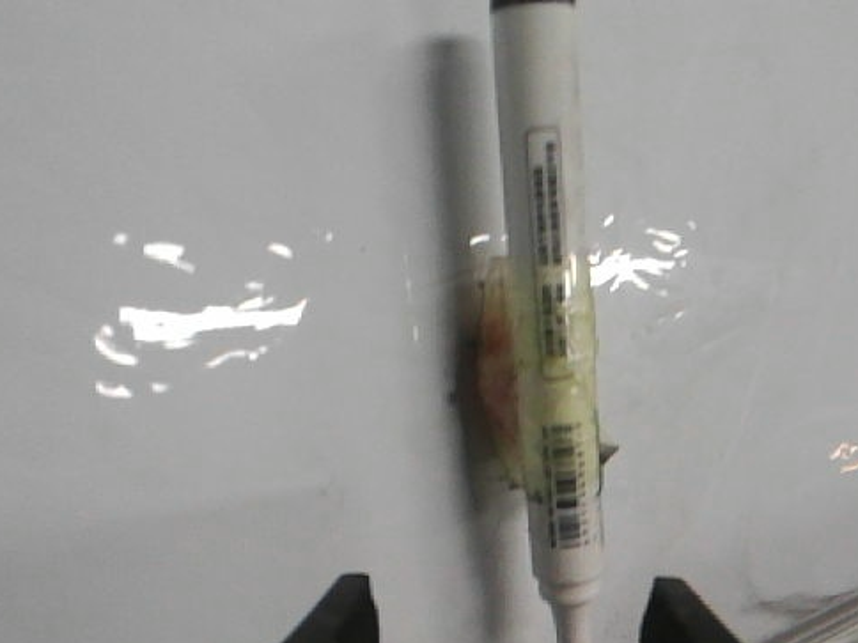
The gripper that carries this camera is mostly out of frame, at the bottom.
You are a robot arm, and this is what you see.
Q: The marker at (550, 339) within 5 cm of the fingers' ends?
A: No
